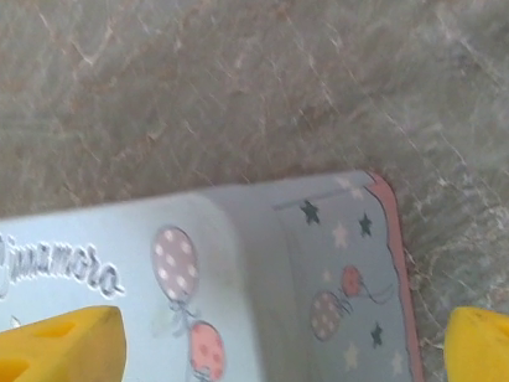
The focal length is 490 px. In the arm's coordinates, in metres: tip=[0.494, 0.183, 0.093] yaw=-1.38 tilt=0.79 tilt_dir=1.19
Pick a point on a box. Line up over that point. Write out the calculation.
Box: pixel (254, 313)
Where the gripper would land: (436, 251)
Offset right in the picture ≈ -0.008 m
Offset up in the picture ≈ 0.002 m
Picture right, in the arm's axes = (cos(yaw), sin(yaw)) = (cos(-1.38), sin(-1.38)) = (0.190, -0.982)
Picture up, in the arm's axes = (-sin(yaw), cos(yaw)) = (0.982, 0.190)
Move = offset right × picture right + offset up × picture up = -0.008 × (0.190, -0.982) + 0.002 × (0.982, 0.190) = (0.000, 0.008) m
Goal = tip + move = (0.494, 0.183) + (0.000, 0.008) = (0.494, 0.191) m
Distance to move = √(0.000² + 0.008²) = 0.008 m
Lined up before the move (within 0.02 m)? 0.008 < 0.02, so yes
